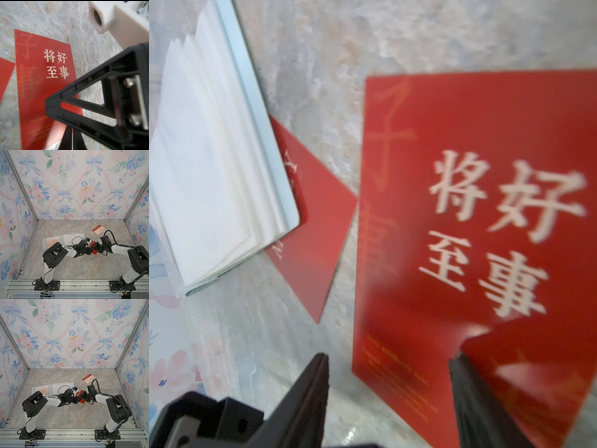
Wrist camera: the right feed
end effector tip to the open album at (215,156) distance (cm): 19.6
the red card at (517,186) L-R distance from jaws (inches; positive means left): -1.4
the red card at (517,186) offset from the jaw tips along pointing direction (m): 0.009
